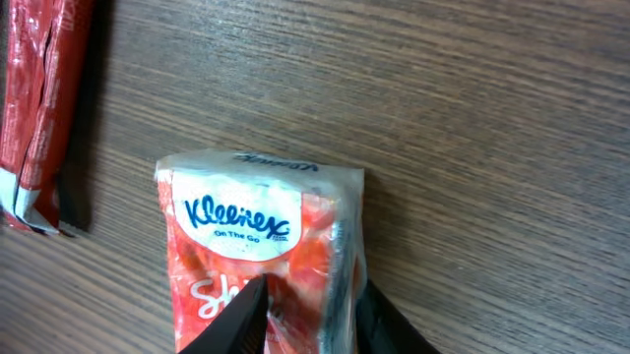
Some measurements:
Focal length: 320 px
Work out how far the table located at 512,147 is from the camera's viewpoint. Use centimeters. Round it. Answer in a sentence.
Relative to the camera, the table located at 512,147 sits at a depth of 8 centimeters.

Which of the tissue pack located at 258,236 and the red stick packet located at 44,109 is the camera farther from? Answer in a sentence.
Measured from the camera, the farther of the tissue pack located at 258,236 and the red stick packet located at 44,109 is the red stick packet.

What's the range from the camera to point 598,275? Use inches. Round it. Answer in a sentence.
Seen from the camera, point 598,275 lies at a depth of 3 inches.

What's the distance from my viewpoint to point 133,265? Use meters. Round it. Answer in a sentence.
The range from the camera to point 133,265 is 0.13 meters.

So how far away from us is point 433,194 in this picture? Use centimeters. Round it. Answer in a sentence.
Point 433,194 lies at roughly 9 centimeters from the camera.

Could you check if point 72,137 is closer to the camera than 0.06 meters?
No.

